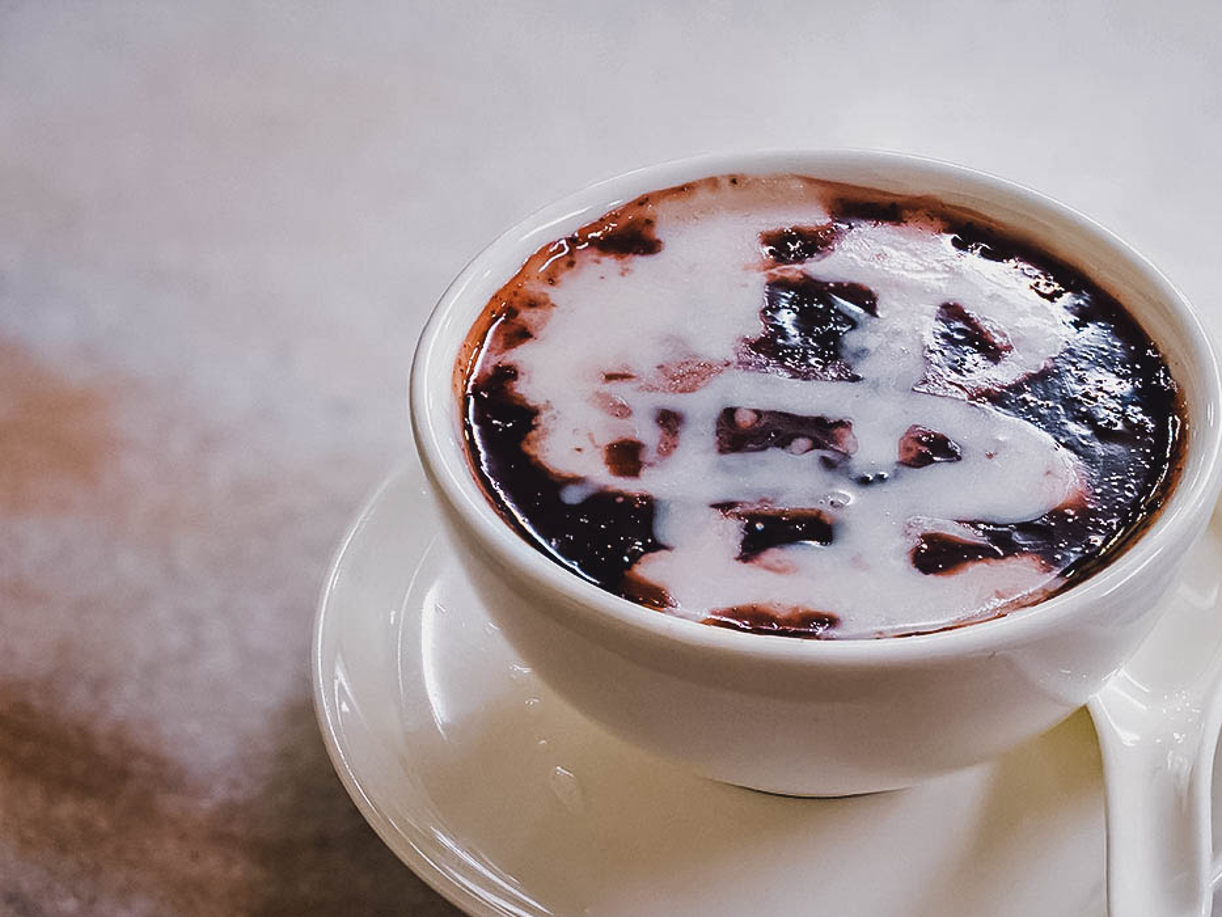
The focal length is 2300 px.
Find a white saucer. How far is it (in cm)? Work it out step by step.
Pixel: (723, 845)
Edge pixels: (330, 751), (1218, 877)
Size in pixels = sqrt((1218 - 330)^2 + (877 - 751)^2) = 897 px
True size: about 13.3 cm
Depth = focal length * true size / size in pixels = 2300 * 13.3 / 897 = 34.1 cm
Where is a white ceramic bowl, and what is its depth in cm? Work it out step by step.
Pixel: (794, 677)
Edge pixels: (466, 570), (1203, 527)
Size in pixels = sqrt((1203 - 466)^2 + (570 - 527)^2) = 738 px
True size: about 10.1 cm
Depth = focal length * true size / size in pixels = 2300 * 10.1 / 738 = 31.5 cm
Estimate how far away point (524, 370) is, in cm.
34.9
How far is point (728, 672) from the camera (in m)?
0.301
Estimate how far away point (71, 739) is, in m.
0.375
